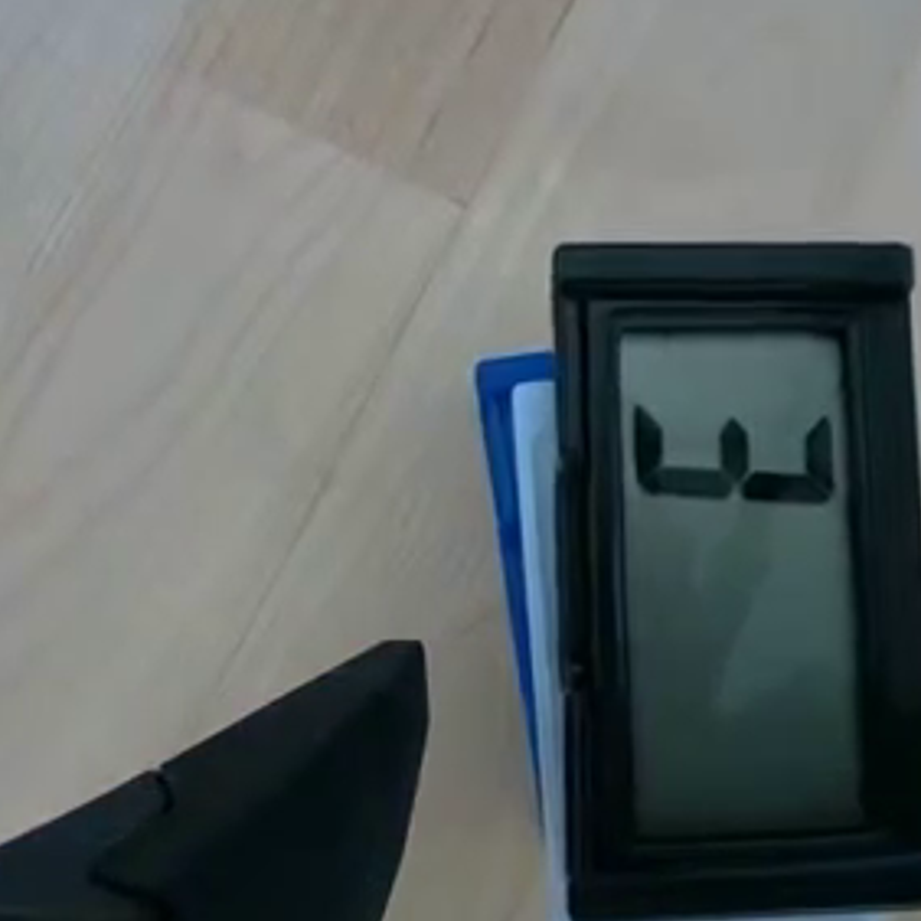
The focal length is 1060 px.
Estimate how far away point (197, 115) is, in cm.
14.6
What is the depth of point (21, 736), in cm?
13.5
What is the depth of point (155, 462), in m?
0.141
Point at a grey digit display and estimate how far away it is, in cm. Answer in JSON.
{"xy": [733, 396], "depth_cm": 10.3}
